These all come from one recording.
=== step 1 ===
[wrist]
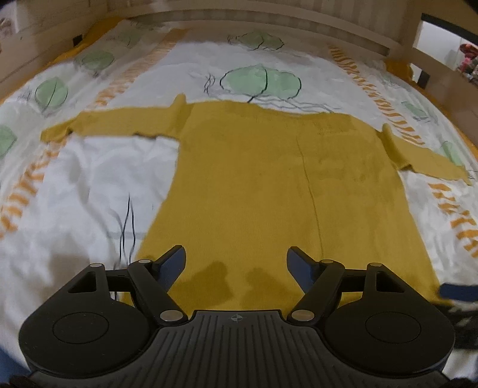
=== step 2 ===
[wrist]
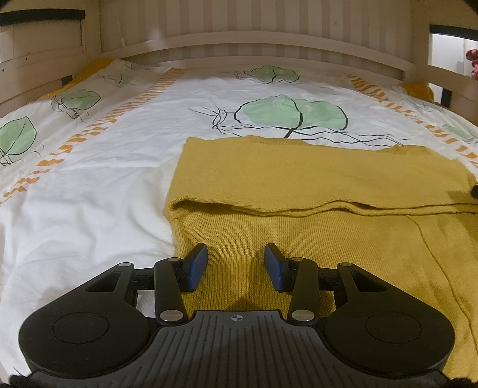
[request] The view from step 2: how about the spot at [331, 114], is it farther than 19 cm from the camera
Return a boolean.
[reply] True
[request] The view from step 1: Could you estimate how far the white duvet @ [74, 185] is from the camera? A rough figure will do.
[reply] 26 cm.
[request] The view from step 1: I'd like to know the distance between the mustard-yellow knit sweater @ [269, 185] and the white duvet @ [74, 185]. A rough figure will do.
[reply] 28 cm.
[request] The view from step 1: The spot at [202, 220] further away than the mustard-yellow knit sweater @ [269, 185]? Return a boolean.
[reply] False
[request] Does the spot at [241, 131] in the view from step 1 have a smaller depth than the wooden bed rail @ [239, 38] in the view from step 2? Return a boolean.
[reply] True
